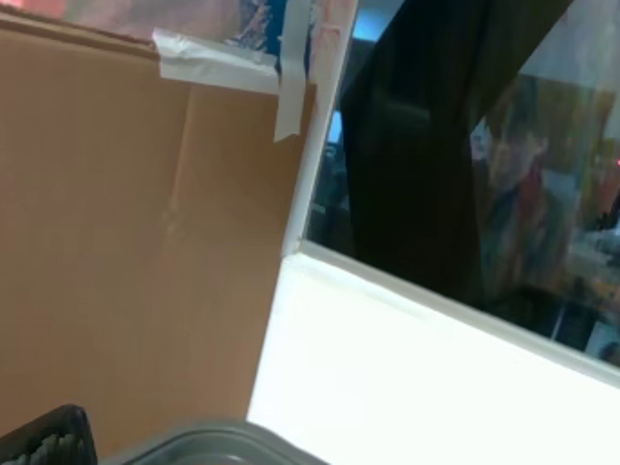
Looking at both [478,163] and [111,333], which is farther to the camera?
[478,163]

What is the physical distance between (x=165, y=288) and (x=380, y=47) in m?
0.44

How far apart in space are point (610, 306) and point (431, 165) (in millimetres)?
291

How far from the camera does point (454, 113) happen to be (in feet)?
2.52

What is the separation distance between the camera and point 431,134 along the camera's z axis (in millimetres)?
789

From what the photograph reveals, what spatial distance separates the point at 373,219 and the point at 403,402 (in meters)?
0.26

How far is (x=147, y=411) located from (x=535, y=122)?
60.3cm

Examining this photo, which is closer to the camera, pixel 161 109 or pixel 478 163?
pixel 161 109

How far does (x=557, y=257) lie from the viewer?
0.70 metres

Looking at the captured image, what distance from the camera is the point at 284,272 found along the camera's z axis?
2.917 feet

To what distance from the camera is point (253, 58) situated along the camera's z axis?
2.321ft

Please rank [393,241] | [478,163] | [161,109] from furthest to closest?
1. [393,241]
2. [478,163]
3. [161,109]

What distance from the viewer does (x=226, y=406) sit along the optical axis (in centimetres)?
88.7

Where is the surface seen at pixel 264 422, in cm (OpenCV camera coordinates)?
(-6.8, 29.5, 92.3)

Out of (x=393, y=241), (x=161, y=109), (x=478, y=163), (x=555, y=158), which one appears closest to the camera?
(x=161, y=109)

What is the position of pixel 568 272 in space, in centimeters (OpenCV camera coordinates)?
(31.7, 4.9, 69.1)

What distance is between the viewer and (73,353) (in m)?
0.64

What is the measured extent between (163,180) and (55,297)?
160 mm

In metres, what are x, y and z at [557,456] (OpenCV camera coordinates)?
(0.294, 0.266, 0.667)

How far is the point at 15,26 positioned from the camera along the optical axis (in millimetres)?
489

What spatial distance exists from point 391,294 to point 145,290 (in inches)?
12.60

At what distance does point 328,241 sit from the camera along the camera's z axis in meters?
0.89
